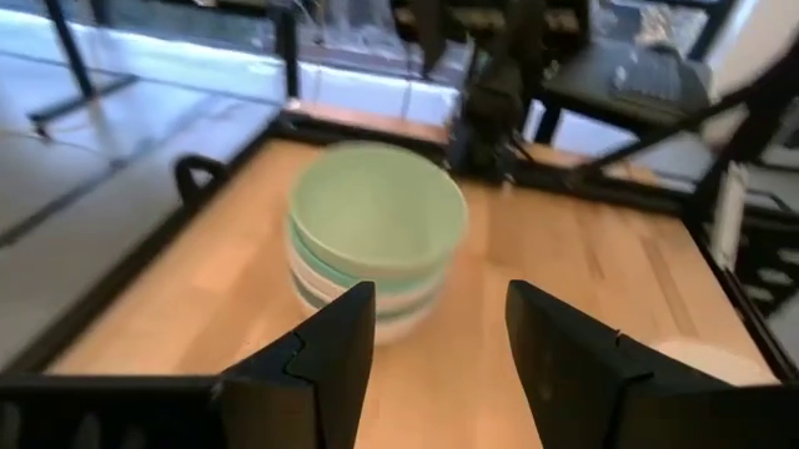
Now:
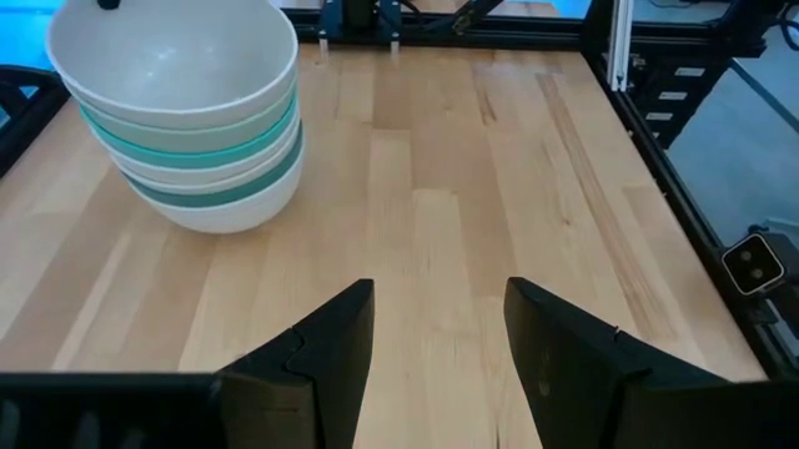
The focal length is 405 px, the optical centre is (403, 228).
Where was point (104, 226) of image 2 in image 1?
[245, 309]
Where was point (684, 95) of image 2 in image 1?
[788, 281]
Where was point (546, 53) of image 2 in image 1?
[645, 212]
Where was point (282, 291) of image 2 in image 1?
[399, 413]
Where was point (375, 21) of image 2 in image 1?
[493, 163]
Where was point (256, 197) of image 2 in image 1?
[402, 322]
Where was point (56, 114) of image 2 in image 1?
[218, 196]
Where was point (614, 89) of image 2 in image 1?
[721, 265]
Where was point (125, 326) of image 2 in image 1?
hidden
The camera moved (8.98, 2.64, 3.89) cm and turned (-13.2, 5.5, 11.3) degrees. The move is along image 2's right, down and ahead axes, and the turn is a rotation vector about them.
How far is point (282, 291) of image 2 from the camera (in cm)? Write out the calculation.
Match in image 1: (399, 413)
Lens distortion: small
With the camera's turn undone = (399, 413) rotated by (13.2, -5.5, -11.3) degrees = (387, 311)
Parallax in x = 387 - 282 = 105 px
Pixels from centre = 387 - 403 = -16 px
Depth = (focal length * move right - pixels from centre * move ahead) / parallax = (405 * 8.98 - (-16) * 3.89) / 105 = (3636.9 - (-62.24)) / 105 = 3699.14 / 105 = 35.2 cm
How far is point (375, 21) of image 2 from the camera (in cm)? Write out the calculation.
Match in image 1: (493, 163)
Lens distortion: small
With the camera's turn undone = (493, 163) rotated by (13.2, -5.5, -11.3) degrees = (433, 50)
Parallax in x = 433 - 375 = 58 px
Pixels from centre = 433 - 403 = 30 px
Depth = (focal length * move right - pixels from centre * move ahead) / parallax = (405 * 8.98 - 30 * 3.89) / 58 = (3636.9 - 116.7) / 58 = 3520.2 / 58 = 60.7 cm
